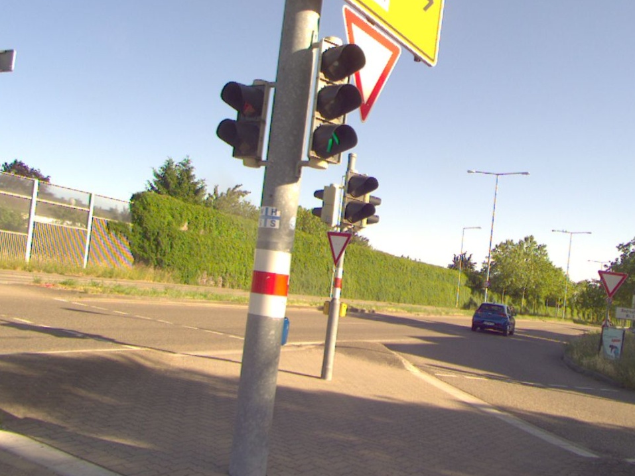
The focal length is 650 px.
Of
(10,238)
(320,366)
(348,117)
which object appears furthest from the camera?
(10,238)

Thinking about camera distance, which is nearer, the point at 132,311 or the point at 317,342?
the point at 317,342

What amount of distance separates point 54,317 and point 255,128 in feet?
32.8

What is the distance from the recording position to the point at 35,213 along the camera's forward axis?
131ft

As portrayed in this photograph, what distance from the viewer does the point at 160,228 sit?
46.7 metres

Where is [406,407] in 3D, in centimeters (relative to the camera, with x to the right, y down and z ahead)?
(117, 214, 842)

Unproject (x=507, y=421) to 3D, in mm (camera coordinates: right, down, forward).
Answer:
(2526, 2347, 8341)

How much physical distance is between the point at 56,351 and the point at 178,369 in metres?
1.81

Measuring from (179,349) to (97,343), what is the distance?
1305 millimetres

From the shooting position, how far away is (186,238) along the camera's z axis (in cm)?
4772

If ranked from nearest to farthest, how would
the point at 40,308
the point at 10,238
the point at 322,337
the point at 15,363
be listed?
the point at 15,363
the point at 40,308
the point at 322,337
the point at 10,238

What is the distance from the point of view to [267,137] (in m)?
4.97

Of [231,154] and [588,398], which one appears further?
[588,398]

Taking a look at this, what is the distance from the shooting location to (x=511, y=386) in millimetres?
12066

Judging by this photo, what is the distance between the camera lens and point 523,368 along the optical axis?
16.0 m

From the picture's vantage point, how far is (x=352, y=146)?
4.62 meters

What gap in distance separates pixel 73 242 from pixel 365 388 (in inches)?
1424

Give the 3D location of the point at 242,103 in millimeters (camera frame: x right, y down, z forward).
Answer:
(-546, -963, 5069)

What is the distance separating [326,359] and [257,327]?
16.5 feet

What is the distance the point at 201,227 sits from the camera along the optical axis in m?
50.9

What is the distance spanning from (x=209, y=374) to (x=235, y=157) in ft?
15.7

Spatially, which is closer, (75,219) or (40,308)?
(40,308)

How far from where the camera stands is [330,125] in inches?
182
